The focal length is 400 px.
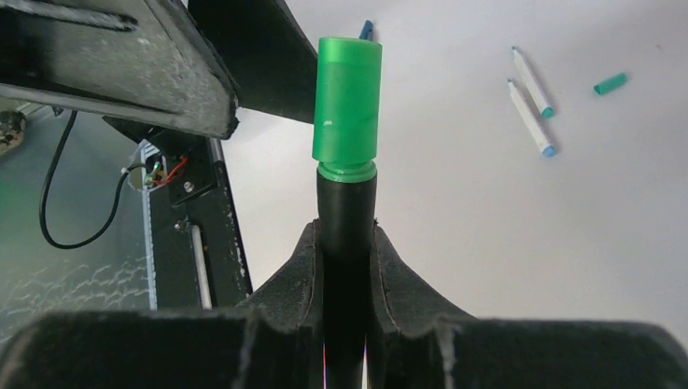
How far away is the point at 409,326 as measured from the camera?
67 mm

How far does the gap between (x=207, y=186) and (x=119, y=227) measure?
0.147m

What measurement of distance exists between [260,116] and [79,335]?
1.865ft

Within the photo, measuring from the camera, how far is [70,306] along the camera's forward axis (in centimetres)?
53.6

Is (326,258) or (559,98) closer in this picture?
(326,258)

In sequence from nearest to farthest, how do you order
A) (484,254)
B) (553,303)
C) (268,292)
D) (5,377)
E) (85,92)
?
(5,377), (268,292), (85,92), (553,303), (484,254)

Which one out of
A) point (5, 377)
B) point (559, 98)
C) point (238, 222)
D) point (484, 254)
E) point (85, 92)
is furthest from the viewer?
point (238, 222)

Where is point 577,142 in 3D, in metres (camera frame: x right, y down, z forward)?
(0.243, -0.054, 0.410)

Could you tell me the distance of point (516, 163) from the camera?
42.2cm

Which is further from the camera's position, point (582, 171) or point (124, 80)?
point (582, 171)

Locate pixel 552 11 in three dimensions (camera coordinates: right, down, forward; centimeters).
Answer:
(26.2, -23.1, 49.3)

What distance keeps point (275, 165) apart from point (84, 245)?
1.000ft

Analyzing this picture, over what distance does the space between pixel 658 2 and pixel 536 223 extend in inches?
12.35

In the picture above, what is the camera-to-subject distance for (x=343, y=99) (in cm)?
9.4

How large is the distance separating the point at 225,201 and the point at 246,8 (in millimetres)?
399

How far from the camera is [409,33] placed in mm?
557

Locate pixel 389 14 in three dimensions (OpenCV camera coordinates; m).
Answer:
(0.068, -0.266, 0.586)

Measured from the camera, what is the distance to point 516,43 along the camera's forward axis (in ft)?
1.605

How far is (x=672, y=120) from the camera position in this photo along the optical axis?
1.268ft

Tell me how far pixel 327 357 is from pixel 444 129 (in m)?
0.390

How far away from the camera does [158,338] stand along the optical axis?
0.110ft

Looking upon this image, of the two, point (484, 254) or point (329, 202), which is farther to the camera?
point (484, 254)

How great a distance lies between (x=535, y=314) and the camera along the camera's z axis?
0.354m
